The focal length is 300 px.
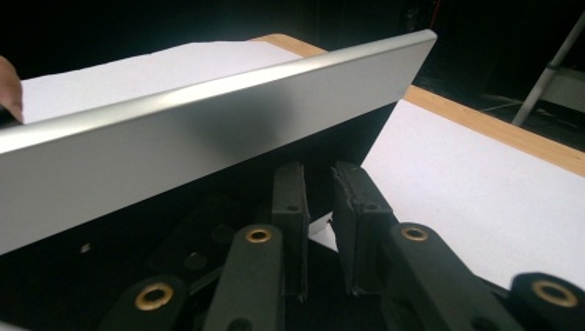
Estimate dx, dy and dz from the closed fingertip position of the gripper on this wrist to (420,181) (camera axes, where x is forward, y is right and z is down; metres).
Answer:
(0.164, 0.109, 0.008)

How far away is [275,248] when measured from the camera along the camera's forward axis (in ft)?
0.207

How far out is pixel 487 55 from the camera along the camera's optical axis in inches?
54.18

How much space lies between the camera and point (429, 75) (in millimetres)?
1718

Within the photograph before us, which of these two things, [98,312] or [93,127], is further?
[98,312]

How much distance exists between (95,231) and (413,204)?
22.8 centimetres

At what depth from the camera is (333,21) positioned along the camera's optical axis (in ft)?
4.690

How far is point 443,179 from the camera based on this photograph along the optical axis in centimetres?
27.9

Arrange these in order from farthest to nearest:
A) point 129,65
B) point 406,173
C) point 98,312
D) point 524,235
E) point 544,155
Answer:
1. point 129,65
2. point 544,155
3. point 406,173
4. point 524,235
5. point 98,312

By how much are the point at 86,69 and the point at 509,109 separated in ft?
6.133

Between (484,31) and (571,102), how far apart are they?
480 millimetres

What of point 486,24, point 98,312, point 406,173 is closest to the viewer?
point 98,312

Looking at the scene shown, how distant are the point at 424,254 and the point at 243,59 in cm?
45.2

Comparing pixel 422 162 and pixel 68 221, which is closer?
pixel 68 221

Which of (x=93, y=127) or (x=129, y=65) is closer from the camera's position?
(x=93, y=127)

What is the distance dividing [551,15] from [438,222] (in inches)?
62.29

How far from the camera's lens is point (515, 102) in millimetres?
1580

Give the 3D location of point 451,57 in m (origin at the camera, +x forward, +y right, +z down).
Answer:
(1.561, 0.837, -0.566)

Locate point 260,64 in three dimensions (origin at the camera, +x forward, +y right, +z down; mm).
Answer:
(455, -48, -154)

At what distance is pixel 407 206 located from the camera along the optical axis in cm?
25.2

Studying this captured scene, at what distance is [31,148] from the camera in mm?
68

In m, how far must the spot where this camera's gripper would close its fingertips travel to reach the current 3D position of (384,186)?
0.174

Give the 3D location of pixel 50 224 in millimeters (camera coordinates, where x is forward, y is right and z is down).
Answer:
(85, -69, 17)

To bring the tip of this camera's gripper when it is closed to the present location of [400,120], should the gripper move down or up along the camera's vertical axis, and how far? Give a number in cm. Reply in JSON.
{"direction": "up", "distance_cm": 5.9}

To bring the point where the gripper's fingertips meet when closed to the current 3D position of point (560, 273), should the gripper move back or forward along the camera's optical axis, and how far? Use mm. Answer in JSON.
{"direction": "forward", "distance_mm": 98}

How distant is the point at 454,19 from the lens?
5.006 ft

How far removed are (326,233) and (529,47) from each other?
5.422ft
